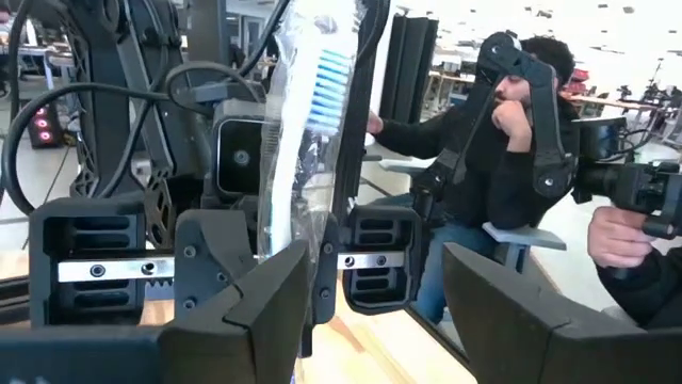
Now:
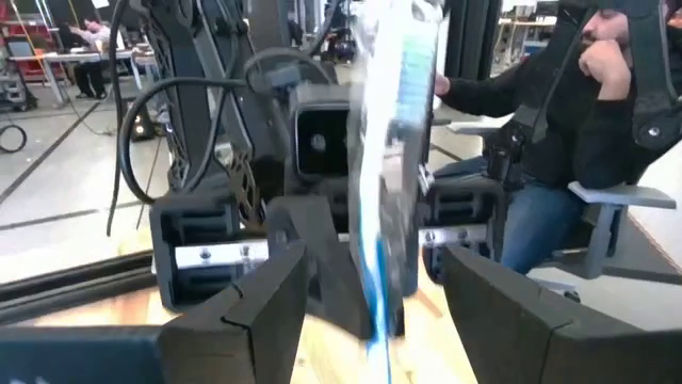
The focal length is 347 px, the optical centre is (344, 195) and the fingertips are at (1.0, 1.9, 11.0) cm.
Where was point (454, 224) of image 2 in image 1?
[374, 250]
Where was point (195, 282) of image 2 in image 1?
[81, 303]
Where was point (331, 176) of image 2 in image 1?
[253, 193]
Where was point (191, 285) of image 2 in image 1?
[75, 306]
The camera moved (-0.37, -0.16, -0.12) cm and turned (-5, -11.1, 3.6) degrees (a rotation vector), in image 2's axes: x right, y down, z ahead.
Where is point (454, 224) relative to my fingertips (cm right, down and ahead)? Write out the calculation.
In image 1: (374, 250)
Lens distortion: small
Without the rotation = (374, 250) rotated by (5, 11.1, -3.6) degrees = (446, 216)
Disparity in x = 446 - 454 = -8 px, too small to triangulate
Depth by eye: about 21.2 cm
Right of the camera = (x - centre x) * depth / focal length = (454 - 344) * 21.2 / 347 = 6.7 cm
Down from the camera = (y - centre y) * depth / focal length = (224 - 195) * 21.2 / 347 = 1.8 cm
From the fingertips = (right, down, depth) - fingertips = (6.7, 1.8, 21.2) - (1.0, 1.9, 11.0) = (5.7, -0.1, 10.2) cm
Between the fingers? no
